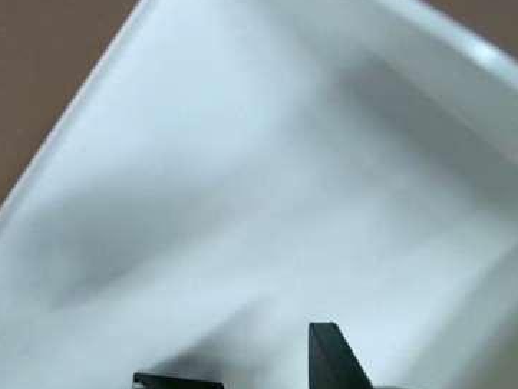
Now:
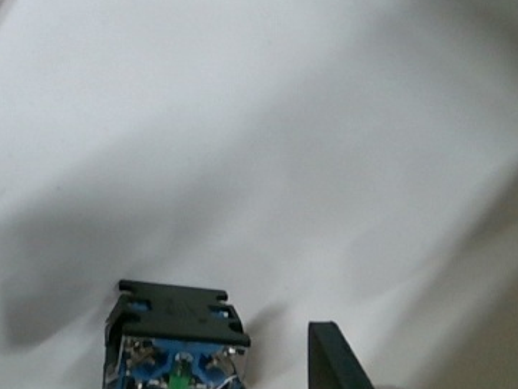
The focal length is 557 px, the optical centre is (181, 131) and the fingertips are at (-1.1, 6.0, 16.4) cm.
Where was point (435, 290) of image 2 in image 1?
[424, 365]
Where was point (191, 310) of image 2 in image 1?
out of view
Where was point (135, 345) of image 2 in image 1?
out of view
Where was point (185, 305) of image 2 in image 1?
out of view
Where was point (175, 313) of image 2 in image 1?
out of view
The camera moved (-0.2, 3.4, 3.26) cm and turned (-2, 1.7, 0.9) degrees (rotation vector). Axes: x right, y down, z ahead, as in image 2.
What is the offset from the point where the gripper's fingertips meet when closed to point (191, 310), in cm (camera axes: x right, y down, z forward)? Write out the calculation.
Match in image 1: out of view, so can't triangulate
Estimated depth ~ 15.4 cm
Right of the camera = (x - centre x) * depth / focal length = (191 - 181) * 15.4 / 557 = 0.3 cm
Down from the camera = (y - centre y) * depth / focal length = (310 - 131) * 15.4 / 557 = 4.9 cm
From the fingertips = (right, down, depth) - fingertips = (0.3, 4.9, 15.4) - (-1.1, 6.0, 16.4) = (1.4, -1.1, -1.0) cm
Would closing now pinch that exact spot? maybe
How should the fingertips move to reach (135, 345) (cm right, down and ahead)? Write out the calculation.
Match in image 1: out of view, so can't triangulate
Estimated depth ~ 13.7 cm
Right of the camera = (x - centre x) * depth / focal length = (135 - 181) * 13.7 / 557 = -1.1 cm
Down from the camera = (y - centre y) * depth / focal length = (345 - 131) * 13.7 / 557 = 5.3 cm
From the fingertips = (right, down, depth) - fingertips = (-1.1, 5.3, 13.7) - (-1.1, 6.0, 16.4) = (0.0, -0.7, -2.7) cm
Would closing now pinch that exact spot? maybe
